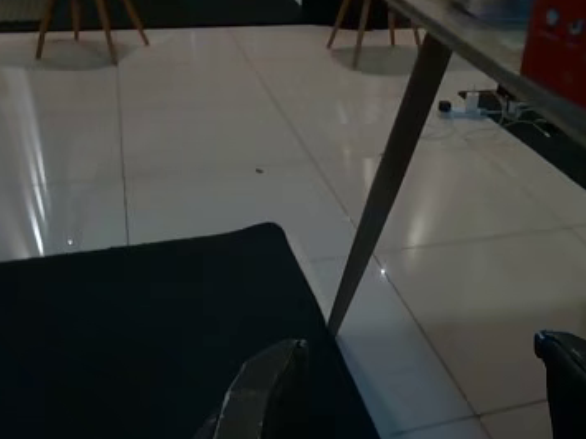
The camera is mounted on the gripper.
Prompt: 68 centimetres — is the spot at 350,428 closer than that to the camera?
Response: no

Prompt: Depth estimate for the spot at 487,421, please.
Response: 110.4 centimetres

Prompt: From where this photo was taken, how far away is the spot at 542,89?
Response: 49.9 centimetres

Prompt: Please report the distance between the lens and the spot at 557,53.
Response: 47.6 centimetres

Prompt: How far from the camera would you say the spot at 443,420 is?
Response: 110.7 centimetres

